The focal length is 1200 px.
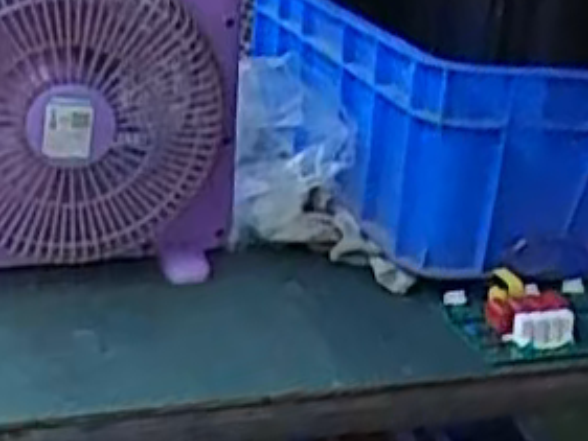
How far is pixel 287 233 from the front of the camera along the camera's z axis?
1.131m

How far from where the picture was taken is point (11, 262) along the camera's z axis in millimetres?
1028

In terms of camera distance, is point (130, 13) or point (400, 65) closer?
point (130, 13)

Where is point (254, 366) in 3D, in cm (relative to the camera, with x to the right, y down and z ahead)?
(-3.0, 11.2, 91.5)

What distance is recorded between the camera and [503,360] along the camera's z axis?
960 millimetres

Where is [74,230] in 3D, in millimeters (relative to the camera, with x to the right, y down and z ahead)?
(-184, 9, 1007)

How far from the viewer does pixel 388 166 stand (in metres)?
1.106

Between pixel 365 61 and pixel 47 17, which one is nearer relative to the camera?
pixel 47 17

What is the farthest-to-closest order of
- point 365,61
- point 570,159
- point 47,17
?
point 365,61 → point 570,159 → point 47,17

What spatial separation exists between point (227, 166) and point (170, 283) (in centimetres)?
11.9

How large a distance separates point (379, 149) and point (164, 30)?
245 mm

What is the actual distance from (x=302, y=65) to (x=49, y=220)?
327mm

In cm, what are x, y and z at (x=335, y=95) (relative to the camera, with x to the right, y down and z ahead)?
(4.2, -12.6, 120.5)

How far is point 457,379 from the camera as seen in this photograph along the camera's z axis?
36.93 inches

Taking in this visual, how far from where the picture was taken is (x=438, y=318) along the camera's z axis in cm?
102.7

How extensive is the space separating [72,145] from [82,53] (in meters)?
0.075

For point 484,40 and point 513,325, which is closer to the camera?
point 513,325

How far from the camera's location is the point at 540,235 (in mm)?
1058

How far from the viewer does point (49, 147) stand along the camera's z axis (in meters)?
0.963

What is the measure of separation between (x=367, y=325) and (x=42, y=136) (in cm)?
31.2

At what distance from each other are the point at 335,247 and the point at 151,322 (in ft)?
0.687

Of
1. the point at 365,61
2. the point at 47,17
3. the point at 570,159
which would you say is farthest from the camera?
the point at 365,61

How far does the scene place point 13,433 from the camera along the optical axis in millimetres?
846
